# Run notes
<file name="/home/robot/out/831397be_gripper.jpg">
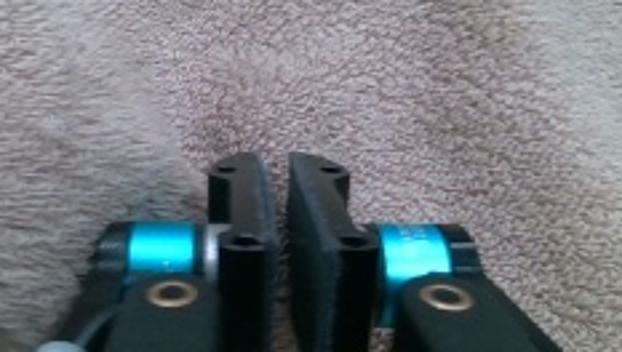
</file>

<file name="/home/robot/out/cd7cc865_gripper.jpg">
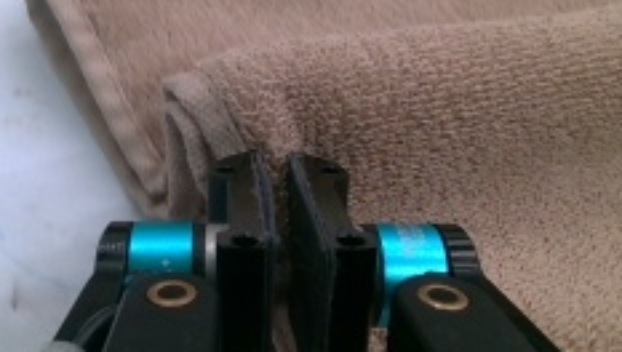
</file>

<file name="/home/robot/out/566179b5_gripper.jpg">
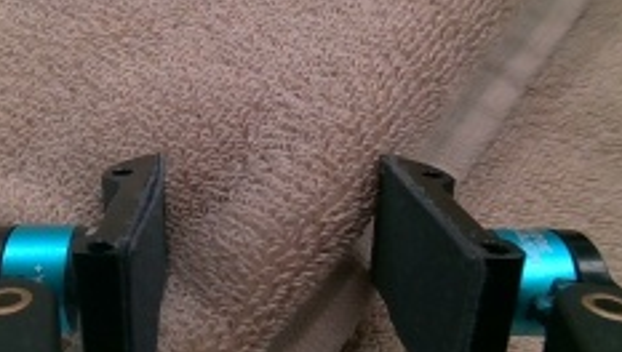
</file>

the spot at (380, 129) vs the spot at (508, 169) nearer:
the spot at (380, 129)
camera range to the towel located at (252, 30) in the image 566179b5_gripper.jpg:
11.8 centimeters
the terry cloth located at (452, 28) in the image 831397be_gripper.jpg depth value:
15.6 centimeters
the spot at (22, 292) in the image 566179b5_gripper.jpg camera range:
6.2 centimeters
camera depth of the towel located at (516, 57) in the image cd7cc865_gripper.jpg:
12.5 centimeters
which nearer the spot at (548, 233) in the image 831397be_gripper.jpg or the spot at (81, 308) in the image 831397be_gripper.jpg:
the spot at (81, 308) in the image 831397be_gripper.jpg
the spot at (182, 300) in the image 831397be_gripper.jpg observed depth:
6.9 centimeters
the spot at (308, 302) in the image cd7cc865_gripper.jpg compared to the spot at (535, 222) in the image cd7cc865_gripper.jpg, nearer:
the spot at (308, 302) in the image cd7cc865_gripper.jpg
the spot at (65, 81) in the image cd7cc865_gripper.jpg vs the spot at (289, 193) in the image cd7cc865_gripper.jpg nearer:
the spot at (289, 193) in the image cd7cc865_gripper.jpg
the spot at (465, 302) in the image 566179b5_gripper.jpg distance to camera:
7.1 centimeters
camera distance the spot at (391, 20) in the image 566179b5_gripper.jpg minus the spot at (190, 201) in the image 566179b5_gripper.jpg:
2.4 centimeters
